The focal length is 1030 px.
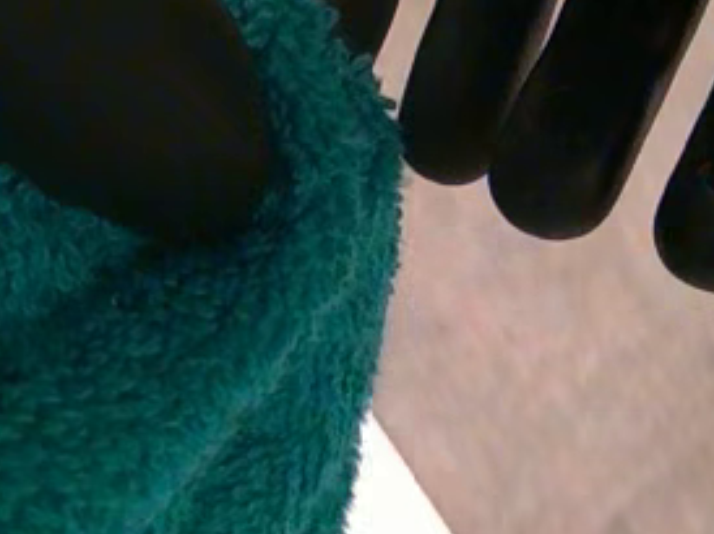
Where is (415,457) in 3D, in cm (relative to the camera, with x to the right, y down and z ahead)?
(5.1, 16.1, 87.3)

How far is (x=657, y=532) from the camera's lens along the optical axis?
0.740 m

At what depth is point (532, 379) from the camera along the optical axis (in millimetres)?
824

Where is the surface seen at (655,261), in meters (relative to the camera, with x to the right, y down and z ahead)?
(0.230, -0.004, 0.780)

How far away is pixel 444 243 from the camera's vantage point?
89.9cm

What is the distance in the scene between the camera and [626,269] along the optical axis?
79.3 cm

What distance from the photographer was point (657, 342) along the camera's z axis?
767mm

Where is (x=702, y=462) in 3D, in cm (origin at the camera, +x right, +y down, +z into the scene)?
(25.0, 14.1, 73.2)

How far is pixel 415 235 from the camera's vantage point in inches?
36.10

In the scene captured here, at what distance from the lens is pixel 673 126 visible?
792 millimetres

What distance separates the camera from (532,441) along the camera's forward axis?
814mm

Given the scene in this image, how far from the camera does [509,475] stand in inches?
32.25
